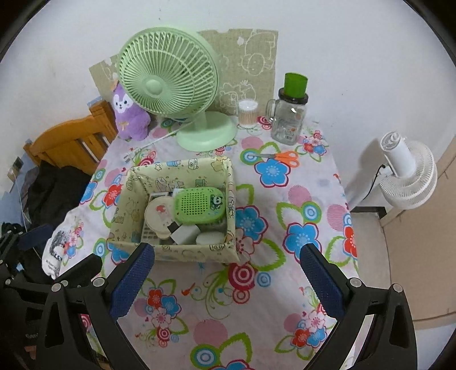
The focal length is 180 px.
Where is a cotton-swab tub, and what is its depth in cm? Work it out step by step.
Location: (247, 112)
Opposite edges: (237, 113), (258, 113)
Size in pixels = 258 - 237 = 21 px
True size ≈ 5.6 cm
Depth = focal length · true size / size in pixels = 180 · 5.6 / 21 = 48.0 cm
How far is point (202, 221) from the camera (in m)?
0.285
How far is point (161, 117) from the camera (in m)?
0.556
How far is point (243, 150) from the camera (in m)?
0.438
